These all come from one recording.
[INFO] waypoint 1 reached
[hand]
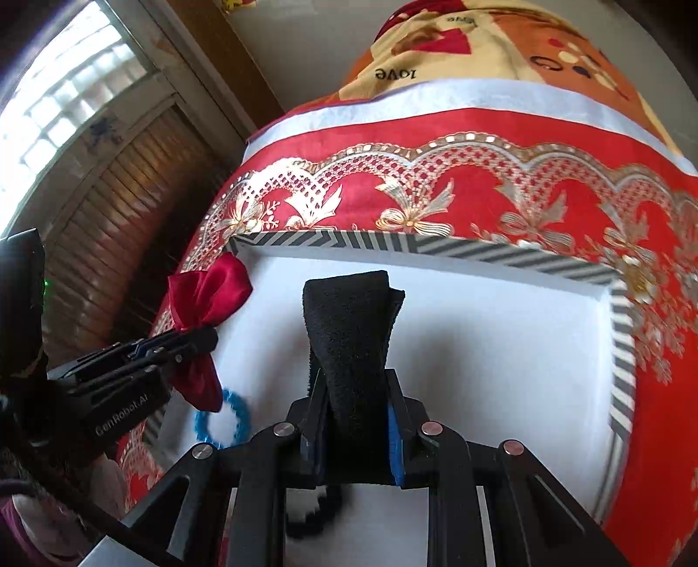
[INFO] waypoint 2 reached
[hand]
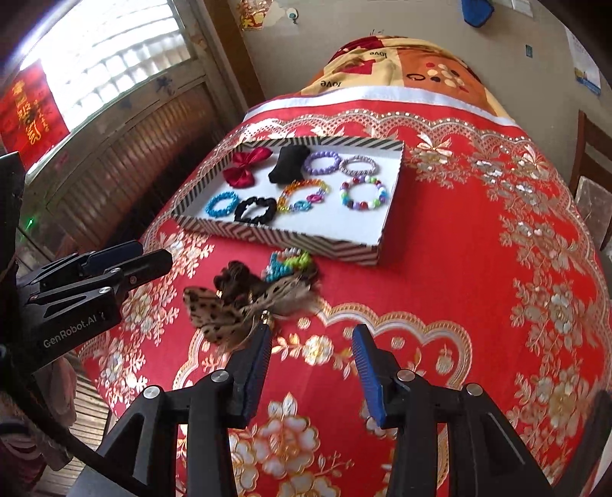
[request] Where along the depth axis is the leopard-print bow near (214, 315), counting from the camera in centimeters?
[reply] 20.7 cm
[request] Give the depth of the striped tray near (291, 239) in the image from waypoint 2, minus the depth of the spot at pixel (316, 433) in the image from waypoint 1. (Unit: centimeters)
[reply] 17.4 cm
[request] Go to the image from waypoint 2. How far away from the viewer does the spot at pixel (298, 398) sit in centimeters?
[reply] 18.4 cm
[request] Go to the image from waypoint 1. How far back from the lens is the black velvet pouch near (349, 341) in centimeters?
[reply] 10.3 cm
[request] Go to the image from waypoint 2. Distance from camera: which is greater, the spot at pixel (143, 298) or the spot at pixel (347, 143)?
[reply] the spot at pixel (347, 143)
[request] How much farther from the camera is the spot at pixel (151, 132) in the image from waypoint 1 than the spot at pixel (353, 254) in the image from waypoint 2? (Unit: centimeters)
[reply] 8.8 cm
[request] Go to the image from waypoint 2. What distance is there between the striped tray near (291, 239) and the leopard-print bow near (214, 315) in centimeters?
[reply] 11.2 cm
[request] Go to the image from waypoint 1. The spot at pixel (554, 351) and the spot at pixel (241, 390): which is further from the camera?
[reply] the spot at pixel (241, 390)
